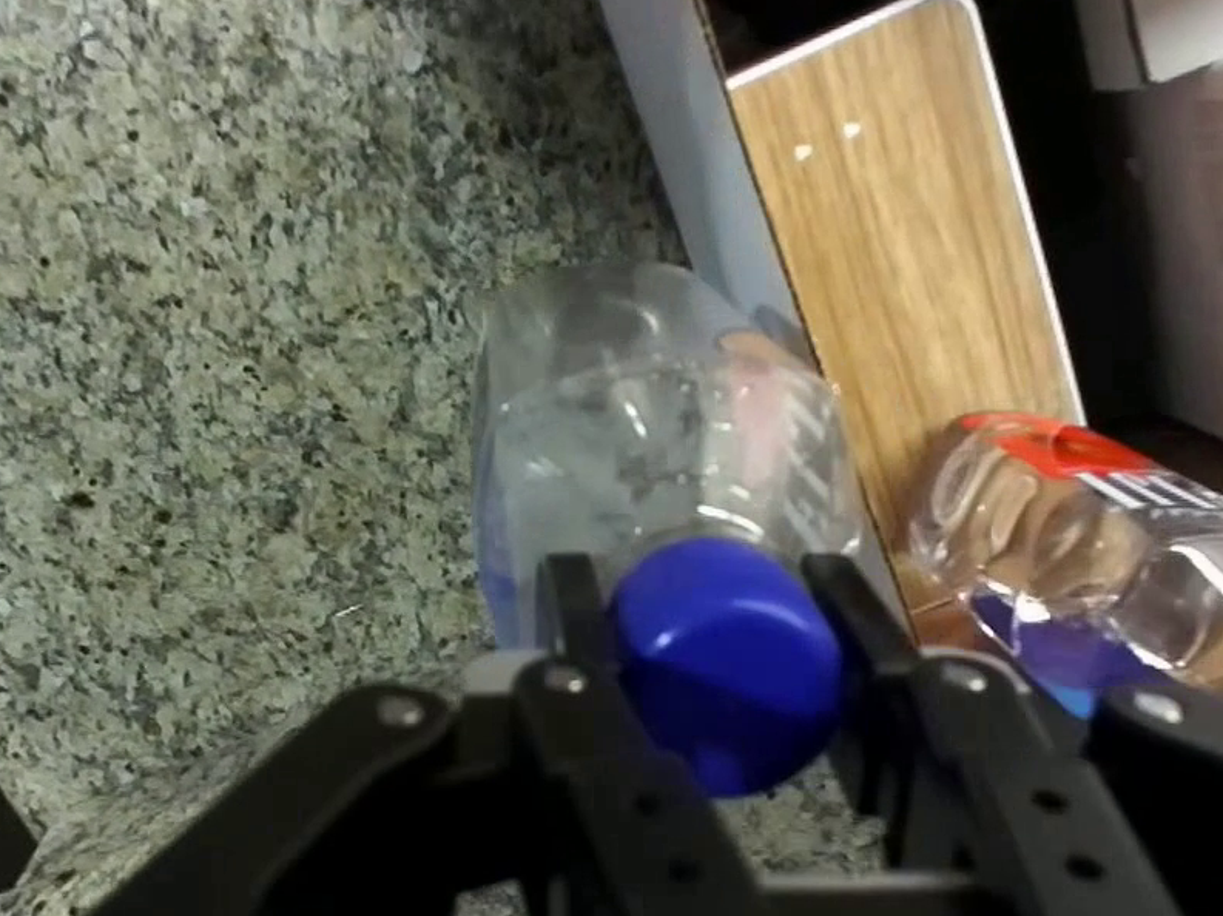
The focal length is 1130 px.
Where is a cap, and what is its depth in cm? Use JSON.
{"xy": [731, 662], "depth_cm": 14.3}
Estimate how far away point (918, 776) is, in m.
0.121
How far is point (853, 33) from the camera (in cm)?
35.4
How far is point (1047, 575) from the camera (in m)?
0.332
